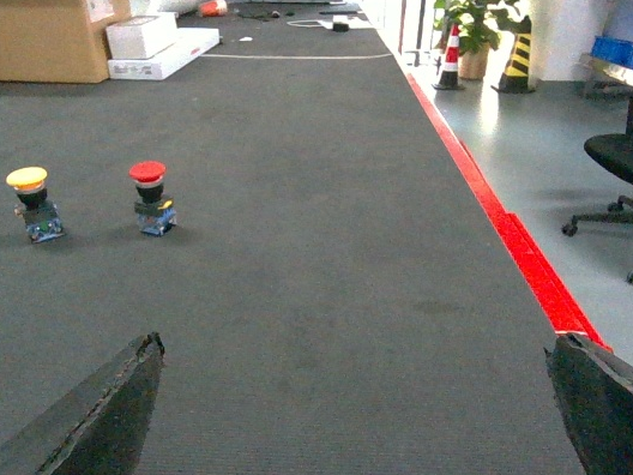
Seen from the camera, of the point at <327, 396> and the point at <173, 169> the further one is the point at <173, 169>.
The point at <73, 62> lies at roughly 1.13 m from the camera.
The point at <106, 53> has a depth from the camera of 1.17 m.
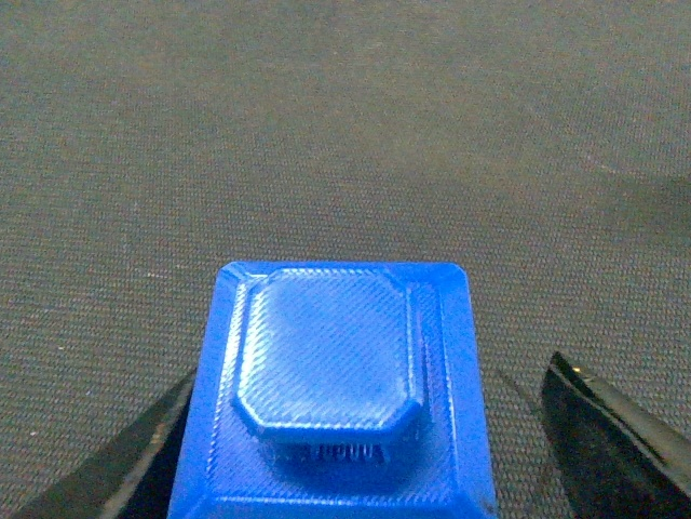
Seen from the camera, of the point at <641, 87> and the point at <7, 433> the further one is the point at <641, 87>.
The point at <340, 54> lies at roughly 0.24 m from the camera.
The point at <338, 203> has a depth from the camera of 0.18 m.
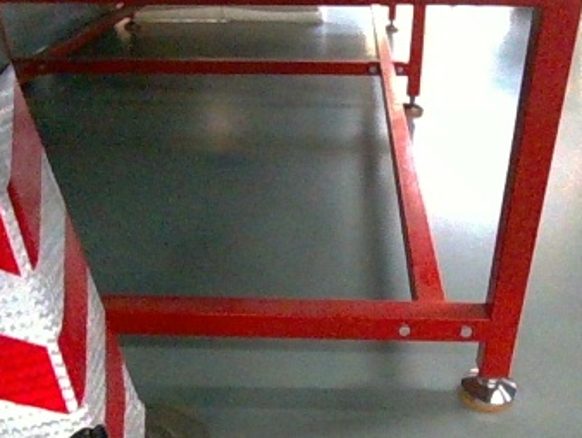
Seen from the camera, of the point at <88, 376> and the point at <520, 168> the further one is the point at <520, 168>.
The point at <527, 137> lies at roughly 0.76 m from the camera.
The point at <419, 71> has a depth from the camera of 2.11 m.
